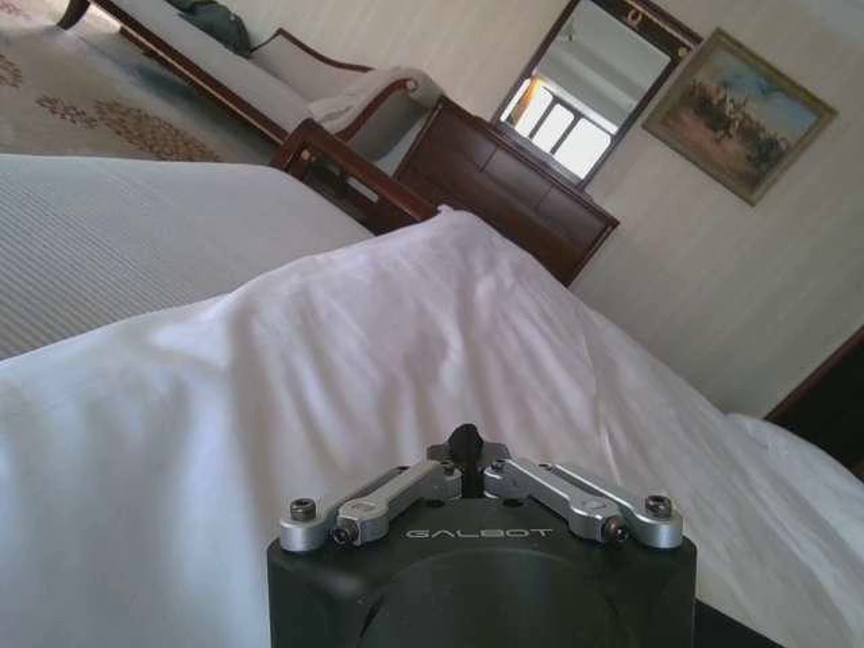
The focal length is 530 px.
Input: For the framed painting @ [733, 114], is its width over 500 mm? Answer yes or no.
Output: Yes
